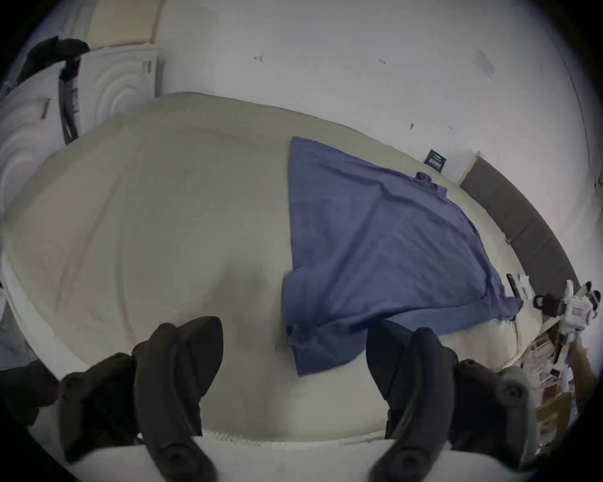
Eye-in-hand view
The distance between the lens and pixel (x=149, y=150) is 27.0 centimetres.
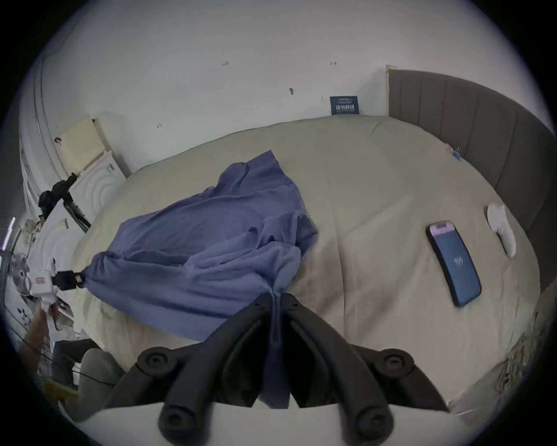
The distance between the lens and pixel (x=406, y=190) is 27.6 centimetres.
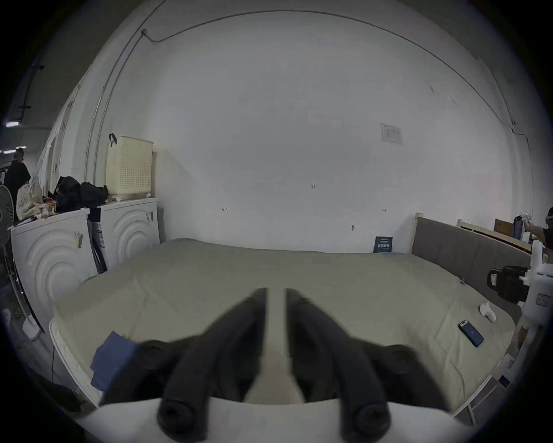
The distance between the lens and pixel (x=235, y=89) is 102.9 centimetres.
